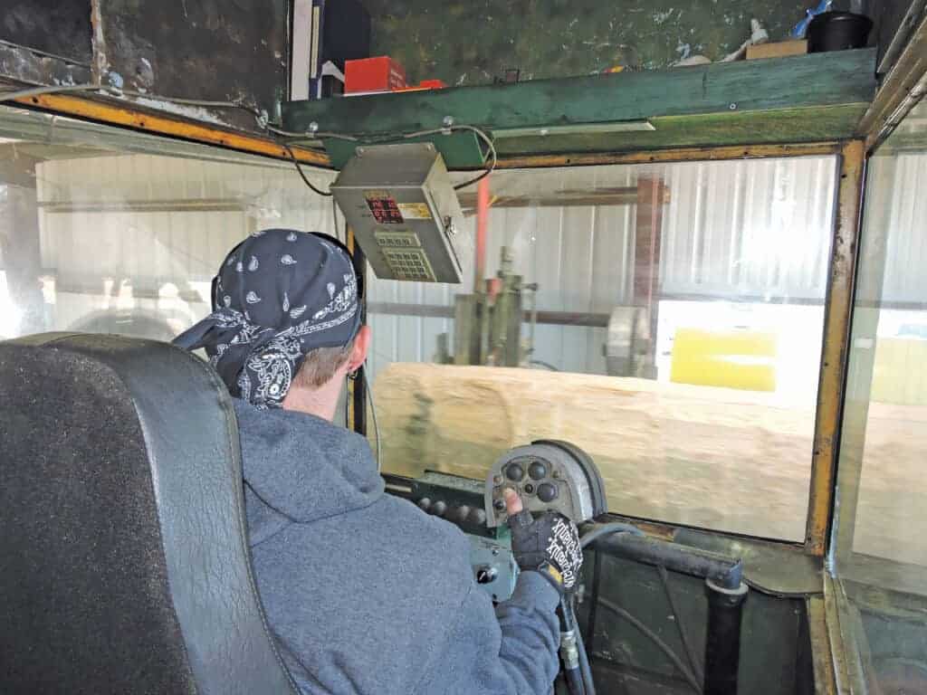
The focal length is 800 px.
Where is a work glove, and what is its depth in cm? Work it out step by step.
Location: (545, 544)
Opposite edges: (505, 494), (576, 585)
Span in the image = √((576 - 505)² + (585 - 494)²) = 115 px
Actual span ≈ 18.0 cm
Depth = focal length · actual span / span in the image = 800 · 18.0 / 115 = 125.2 cm
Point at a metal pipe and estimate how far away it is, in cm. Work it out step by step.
Location: (673, 557)
Opposite edges: (596, 539), (742, 575)
Span in the image = √((742 - 596)² + (575 - 539)²) = 150 px
Actual span ≈ 28.2 cm
Depth = focal length · actual span / span in the image = 800 · 28.2 / 150 = 150.4 cm
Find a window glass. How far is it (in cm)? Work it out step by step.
Location: (627, 338)
Opposite edges: (372, 360), (820, 319)
Span in the image = √((820 - 372)² + (360 - 319)²) = 450 px
Actual span ≈ 99.1 cm
Depth = focal length · actual span / span in the image = 800 · 99.1 / 450 = 176.2 cm
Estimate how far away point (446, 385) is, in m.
1.968
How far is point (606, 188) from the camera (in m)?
1.776
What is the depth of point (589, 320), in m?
1.825
